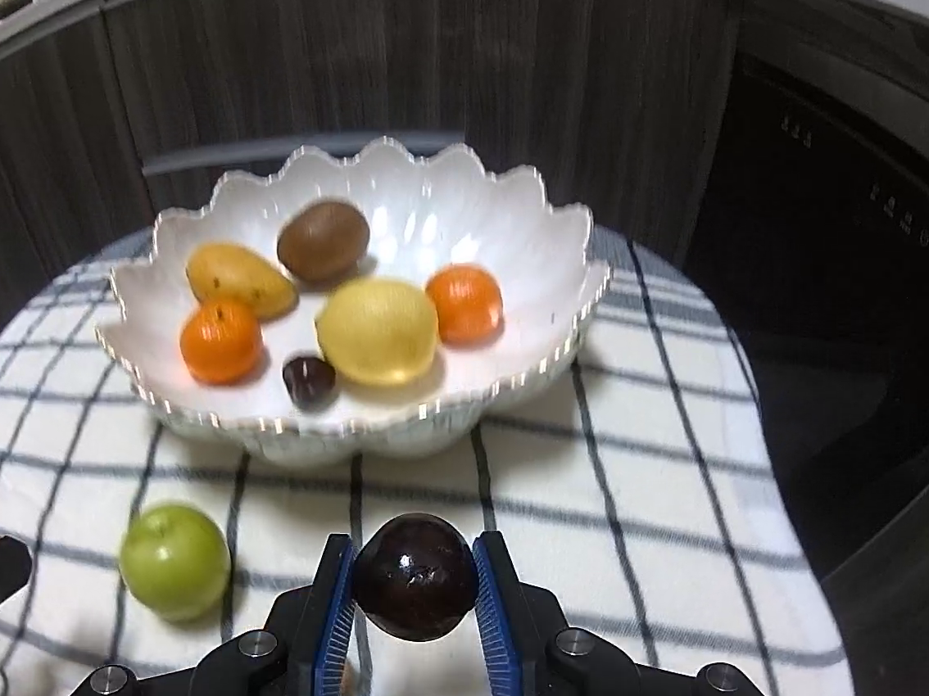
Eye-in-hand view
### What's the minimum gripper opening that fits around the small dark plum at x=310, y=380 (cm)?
2.7 cm

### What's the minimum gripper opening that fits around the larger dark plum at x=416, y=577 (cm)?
2.8 cm

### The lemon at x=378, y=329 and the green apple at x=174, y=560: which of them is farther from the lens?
The lemon

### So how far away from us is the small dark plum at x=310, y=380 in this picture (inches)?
10.0 in

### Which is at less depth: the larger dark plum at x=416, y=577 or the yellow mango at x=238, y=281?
The larger dark plum

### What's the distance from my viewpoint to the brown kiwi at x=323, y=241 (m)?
0.306 m

